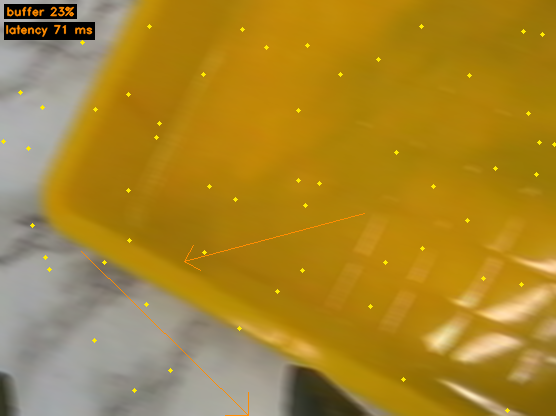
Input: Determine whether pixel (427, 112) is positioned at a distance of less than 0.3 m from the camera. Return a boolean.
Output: false
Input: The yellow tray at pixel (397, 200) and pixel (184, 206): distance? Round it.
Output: ~0.10 m
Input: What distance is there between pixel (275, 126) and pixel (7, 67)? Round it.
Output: ~0.15 m
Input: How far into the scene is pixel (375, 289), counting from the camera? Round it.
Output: ~0.35 m
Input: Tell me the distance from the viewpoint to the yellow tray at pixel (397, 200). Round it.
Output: ~0.36 m
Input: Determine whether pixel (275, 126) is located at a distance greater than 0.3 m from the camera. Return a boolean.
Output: true
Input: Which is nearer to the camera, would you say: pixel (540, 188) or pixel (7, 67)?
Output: pixel (540, 188)
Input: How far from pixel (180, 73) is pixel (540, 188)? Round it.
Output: ~0.16 m
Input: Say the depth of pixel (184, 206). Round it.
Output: ~0.38 m
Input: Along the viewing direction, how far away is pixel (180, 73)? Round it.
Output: ~0.37 m
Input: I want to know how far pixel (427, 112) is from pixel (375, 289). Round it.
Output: ~0.08 m
